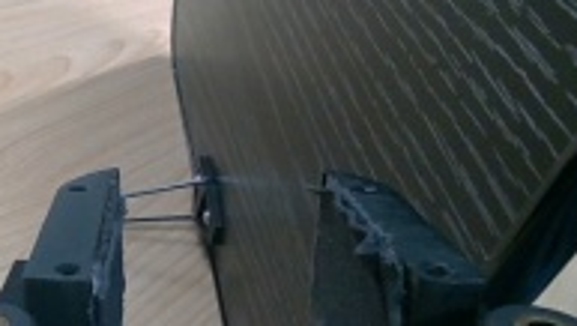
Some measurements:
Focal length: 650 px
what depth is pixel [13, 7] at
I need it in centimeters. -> It's about 36.6 cm away.
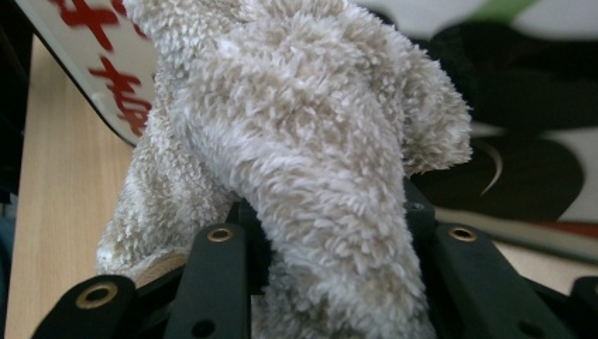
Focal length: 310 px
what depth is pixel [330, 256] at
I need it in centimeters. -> It's about 6.5 cm away.
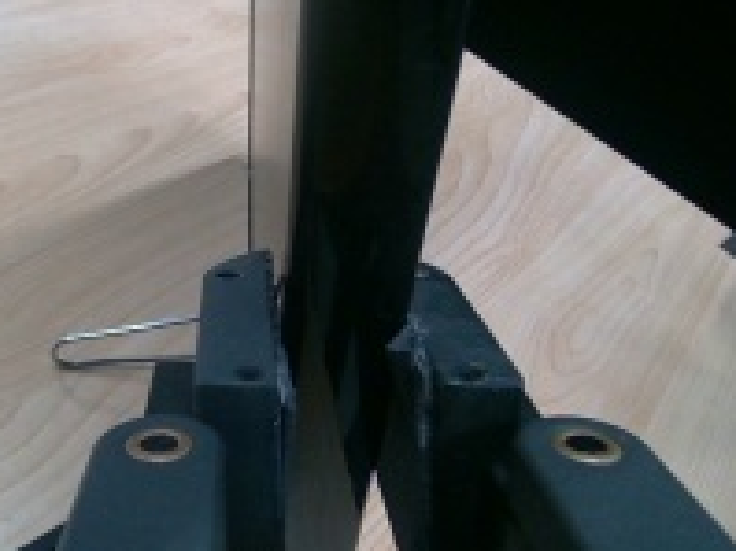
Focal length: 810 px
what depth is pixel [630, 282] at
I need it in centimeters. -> It's about 48.3 cm away.
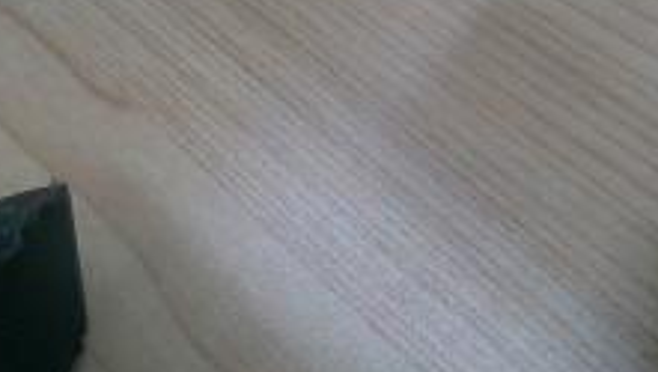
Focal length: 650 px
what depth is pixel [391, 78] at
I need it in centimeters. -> It's about 11.3 cm away.
